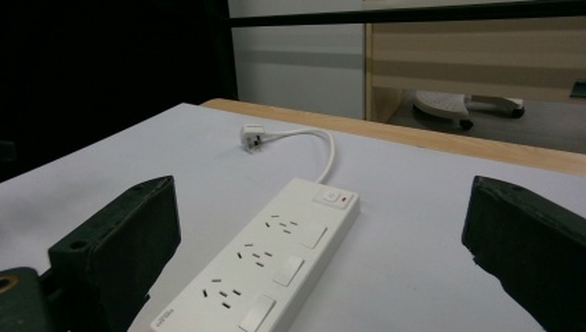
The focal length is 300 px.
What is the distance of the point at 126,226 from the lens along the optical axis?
0.224ft

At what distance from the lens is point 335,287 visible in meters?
0.260

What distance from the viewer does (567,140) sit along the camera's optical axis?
1.437 metres

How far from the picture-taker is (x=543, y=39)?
1120mm

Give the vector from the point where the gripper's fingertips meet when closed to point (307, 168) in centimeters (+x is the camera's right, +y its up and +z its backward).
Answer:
(1.2, 0.3, -31.1)

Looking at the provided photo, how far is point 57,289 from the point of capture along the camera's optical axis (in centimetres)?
5.8

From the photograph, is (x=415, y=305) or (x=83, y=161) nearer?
(x=415, y=305)

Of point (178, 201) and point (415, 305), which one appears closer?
point (415, 305)

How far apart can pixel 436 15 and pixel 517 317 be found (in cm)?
98.1

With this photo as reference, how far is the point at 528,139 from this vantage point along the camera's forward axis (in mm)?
1485

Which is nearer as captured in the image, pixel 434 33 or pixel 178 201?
pixel 178 201

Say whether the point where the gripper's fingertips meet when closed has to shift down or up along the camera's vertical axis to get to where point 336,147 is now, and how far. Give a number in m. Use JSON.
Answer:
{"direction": "up", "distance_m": 0.035}

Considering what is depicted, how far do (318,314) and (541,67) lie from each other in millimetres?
1413

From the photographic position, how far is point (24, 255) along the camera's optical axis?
0.340 meters

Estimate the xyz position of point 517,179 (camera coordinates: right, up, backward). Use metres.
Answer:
(0.266, -0.016, -0.352)

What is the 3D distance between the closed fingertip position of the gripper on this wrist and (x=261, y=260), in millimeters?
172

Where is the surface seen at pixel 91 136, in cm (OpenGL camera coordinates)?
(-76.0, 11.1, -113.0)

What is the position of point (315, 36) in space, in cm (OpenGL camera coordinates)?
(11.9, 65.9, -153.1)

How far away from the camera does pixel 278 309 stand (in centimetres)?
22.3

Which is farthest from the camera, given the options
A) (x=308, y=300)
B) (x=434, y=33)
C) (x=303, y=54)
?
(x=303, y=54)

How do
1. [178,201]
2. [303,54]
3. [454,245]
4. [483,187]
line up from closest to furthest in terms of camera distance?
[483,187] → [454,245] → [178,201] → [303,54]

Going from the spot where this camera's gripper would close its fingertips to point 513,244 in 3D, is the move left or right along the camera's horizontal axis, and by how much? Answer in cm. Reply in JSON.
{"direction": "right", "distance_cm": 4.6}

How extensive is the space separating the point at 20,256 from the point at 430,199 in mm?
470

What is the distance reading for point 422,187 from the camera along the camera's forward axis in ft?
1.181

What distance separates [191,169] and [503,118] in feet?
6.120

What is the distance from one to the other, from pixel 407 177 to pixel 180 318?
0.963ft

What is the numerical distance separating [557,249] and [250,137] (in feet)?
1.438
